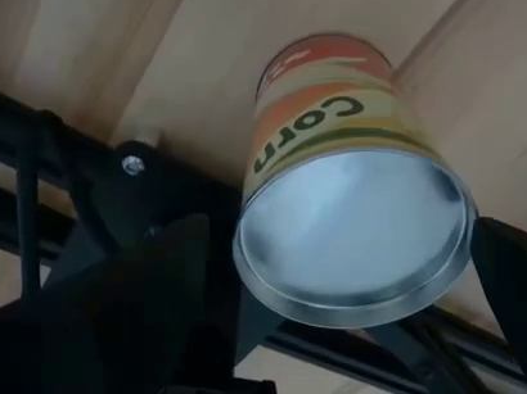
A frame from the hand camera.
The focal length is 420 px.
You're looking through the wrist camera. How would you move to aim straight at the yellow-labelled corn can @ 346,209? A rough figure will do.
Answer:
Left by 1 mm; up by 7 mm.
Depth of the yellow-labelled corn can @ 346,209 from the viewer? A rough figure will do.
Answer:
~110 mm.
